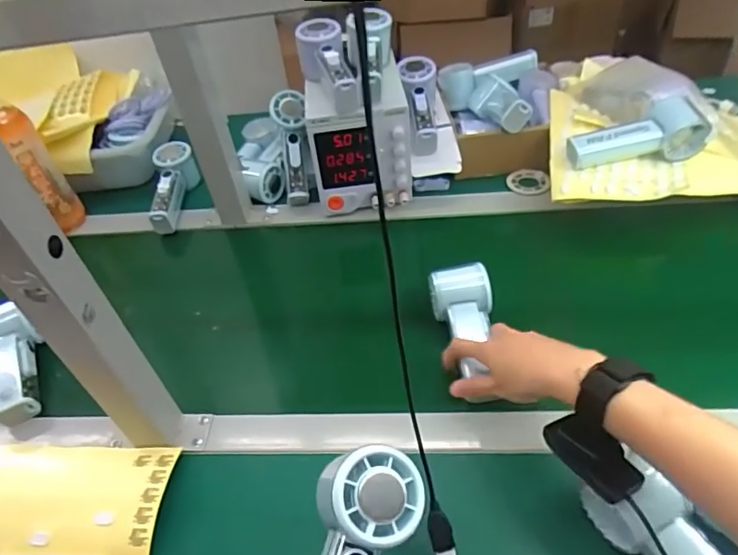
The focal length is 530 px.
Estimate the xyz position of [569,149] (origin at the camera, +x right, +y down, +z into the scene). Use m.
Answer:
(0.249, -0.159, 0.663)

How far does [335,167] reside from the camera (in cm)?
68.6

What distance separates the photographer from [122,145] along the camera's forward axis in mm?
817

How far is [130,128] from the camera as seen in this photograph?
844 millimetres

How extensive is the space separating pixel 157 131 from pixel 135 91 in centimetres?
12.5

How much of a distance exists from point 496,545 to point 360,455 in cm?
18.7

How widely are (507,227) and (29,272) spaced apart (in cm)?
64.9

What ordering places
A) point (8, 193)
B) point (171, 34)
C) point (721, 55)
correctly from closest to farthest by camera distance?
1. point (8, 193)
2. point (171, 34)
3. point (721, 55)

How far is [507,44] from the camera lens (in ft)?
8.540

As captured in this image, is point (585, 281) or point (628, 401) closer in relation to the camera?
point (628, 401)

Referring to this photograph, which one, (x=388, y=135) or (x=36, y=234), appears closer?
(x=36, y=234)

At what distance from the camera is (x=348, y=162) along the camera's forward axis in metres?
0.682

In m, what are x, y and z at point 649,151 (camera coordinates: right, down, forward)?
(0.340, -0.152, 0.649)

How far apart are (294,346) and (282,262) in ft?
0.531

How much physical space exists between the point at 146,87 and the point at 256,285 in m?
0.403

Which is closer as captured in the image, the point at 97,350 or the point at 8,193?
the point at 8,193

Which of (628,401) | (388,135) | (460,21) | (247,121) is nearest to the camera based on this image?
(628,401)

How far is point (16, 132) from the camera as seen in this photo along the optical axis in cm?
68.6

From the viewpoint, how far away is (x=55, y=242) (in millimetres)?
353

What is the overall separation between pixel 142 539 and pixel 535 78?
2.654 ft

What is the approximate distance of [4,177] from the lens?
31.0 cm

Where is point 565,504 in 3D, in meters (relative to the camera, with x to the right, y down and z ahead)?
(0.160, 0.185, 0.430)

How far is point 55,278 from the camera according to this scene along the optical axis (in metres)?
0.351
